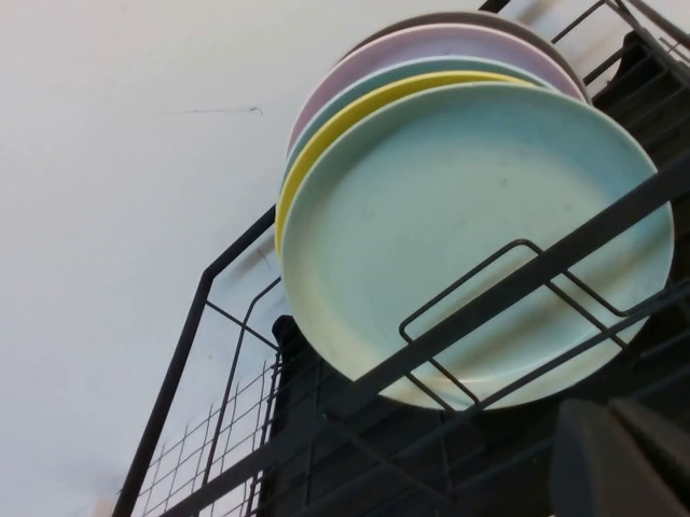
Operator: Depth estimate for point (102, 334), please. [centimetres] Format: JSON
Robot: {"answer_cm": 67.5}
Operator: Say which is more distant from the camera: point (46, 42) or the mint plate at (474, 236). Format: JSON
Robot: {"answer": "point (46, 42)"}
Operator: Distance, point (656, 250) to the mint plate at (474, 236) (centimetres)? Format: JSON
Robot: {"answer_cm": 8.0}
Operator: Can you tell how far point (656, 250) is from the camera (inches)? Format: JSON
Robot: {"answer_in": 11.5}
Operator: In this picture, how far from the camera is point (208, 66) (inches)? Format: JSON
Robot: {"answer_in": 20.3}
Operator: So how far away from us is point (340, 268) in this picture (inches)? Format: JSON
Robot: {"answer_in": 13.8}
